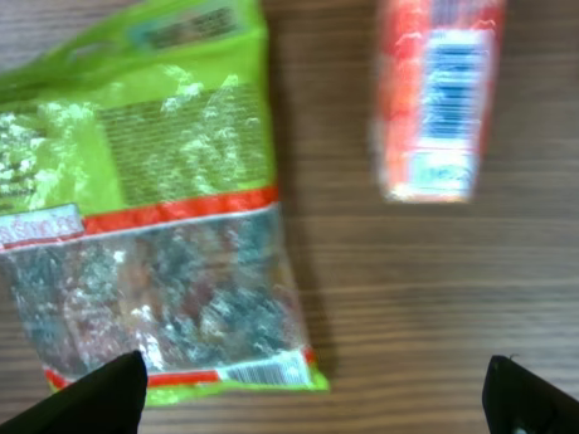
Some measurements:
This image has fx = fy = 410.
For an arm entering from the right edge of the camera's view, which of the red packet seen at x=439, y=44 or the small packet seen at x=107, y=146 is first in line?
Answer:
the red packet
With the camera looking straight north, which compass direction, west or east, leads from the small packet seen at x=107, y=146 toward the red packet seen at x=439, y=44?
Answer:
east
